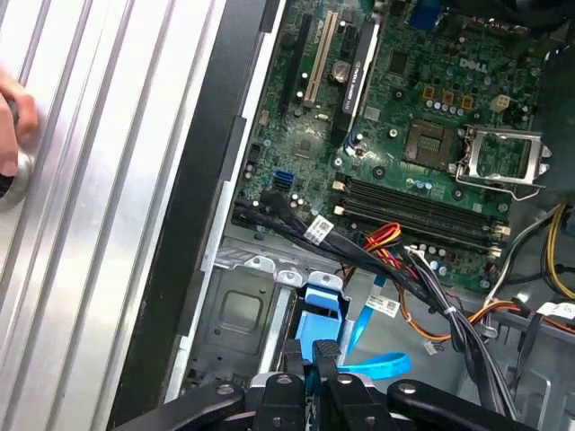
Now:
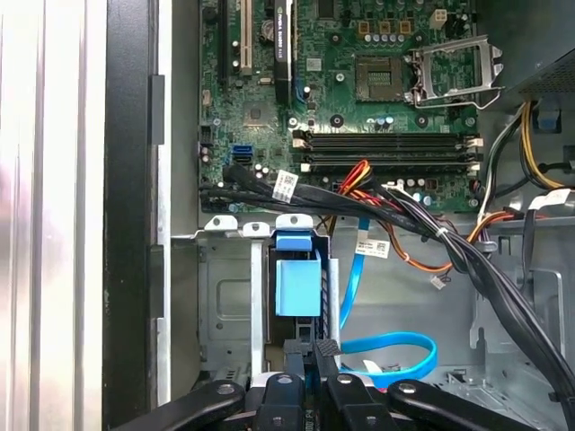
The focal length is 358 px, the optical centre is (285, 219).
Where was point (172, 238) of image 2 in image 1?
[214, 266]
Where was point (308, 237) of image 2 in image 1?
[335, 297]
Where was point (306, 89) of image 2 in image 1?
[359, 136]
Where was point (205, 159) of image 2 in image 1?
[247, 175]
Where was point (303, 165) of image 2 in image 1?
[337, 208]
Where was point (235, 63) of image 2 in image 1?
[300, 93]
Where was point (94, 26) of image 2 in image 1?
[177, 20]
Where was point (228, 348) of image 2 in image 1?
[219, 355]
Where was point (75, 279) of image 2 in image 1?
[95, 251]
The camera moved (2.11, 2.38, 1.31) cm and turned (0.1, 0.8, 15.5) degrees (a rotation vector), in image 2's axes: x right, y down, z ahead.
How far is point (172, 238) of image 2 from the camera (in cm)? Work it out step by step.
Same point in image 1: (214, 266)
Lens distortion: small
Without the rotation = (214, 266) rotated by (-0.1, -0.8, -15.5) degrees = (224, 285)
Parallax in x = 224 − 172 = 52 px
Pixels from centre = 224 − 285 = -61 px
Depth = (focal length × move right − pixels from centre × move ahead) ÷ parallax = (358 × 2.11 − (-61) × 1.31) ÷ 52 = (755.38 − (-79.91)) ÷ 52 = 835.29 ÷ 52 = 16.1 cm
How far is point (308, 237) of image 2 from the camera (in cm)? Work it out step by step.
Same point in image 1: (335, 297)
Lens distortion: small
Without the rotation = (335, 297) rotated by (-0.1, -0.8, -15.5) degrees = (349, 282)
Parallax in y = 282 − 237 = 45 px
Pixels from centre = 282 − 219 = 63 px
Depth = (focal length × move down − pixels from centre × move ahead) ÷ parallax = (358 × 2.38 − 63 × 1.31) ÷ 45 = (852.04 − 82.53) ÷ 45 = 769.51 ÷ 45 = 17.1 cm
